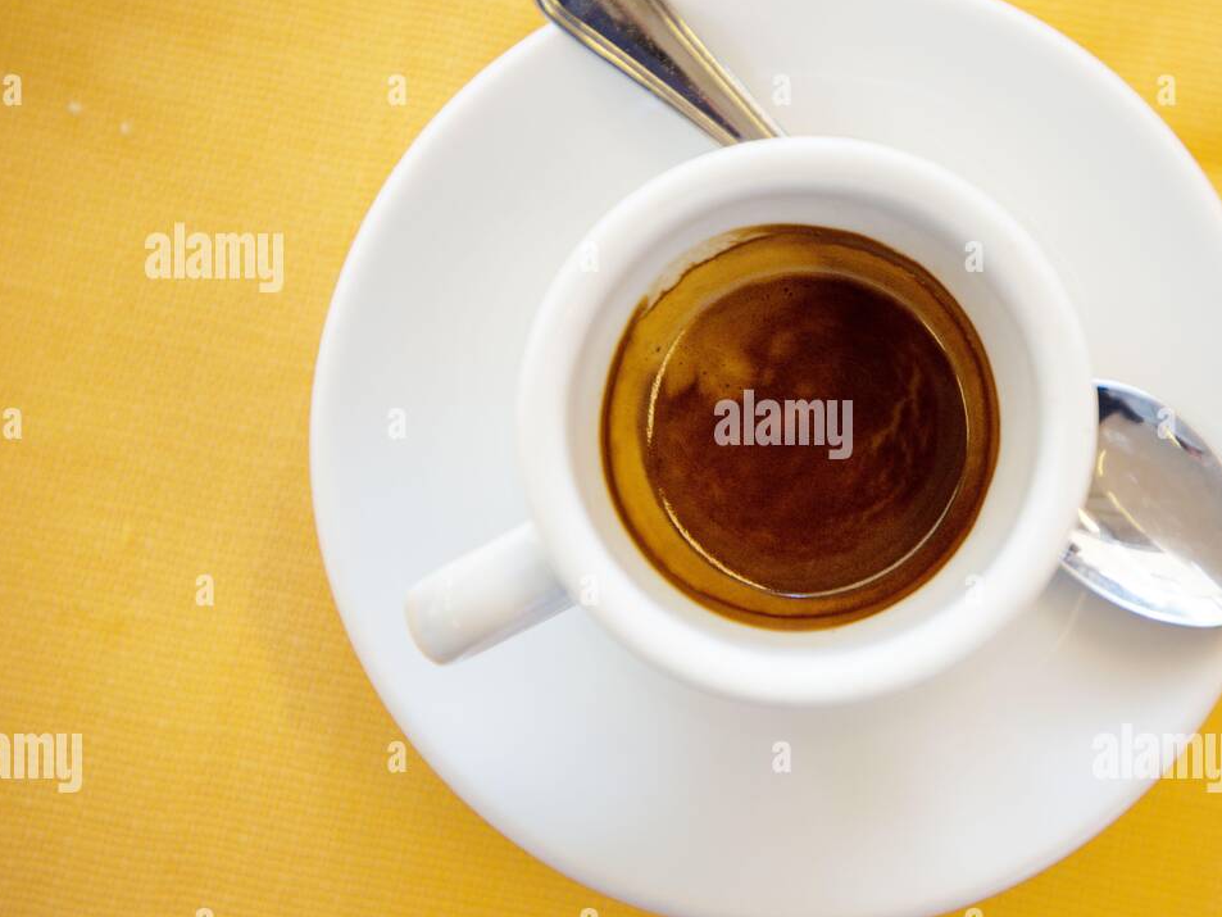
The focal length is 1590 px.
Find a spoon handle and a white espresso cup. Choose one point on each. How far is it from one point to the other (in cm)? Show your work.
Spoon handle: at (640, 33), depth ≈ 19.4 cm
White espresso cup: at (577, 467), depth ≈ 18.1 cm
Difference across the image ≈ 5.3 cm
Depth difference = 19.4 - 18.1 = 1.3 cm
Total distance = √(difference across the image² + depth difference²) = √(5.3² + 1.3²) = 5.5 cm
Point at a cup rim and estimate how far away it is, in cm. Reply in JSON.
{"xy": [717, 643], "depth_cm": 17.7}
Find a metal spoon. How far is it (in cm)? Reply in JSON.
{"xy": [1144, 448], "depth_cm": 19.8}
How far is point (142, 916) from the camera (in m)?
0.239
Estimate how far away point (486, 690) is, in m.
0.203
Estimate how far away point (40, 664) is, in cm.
23.9
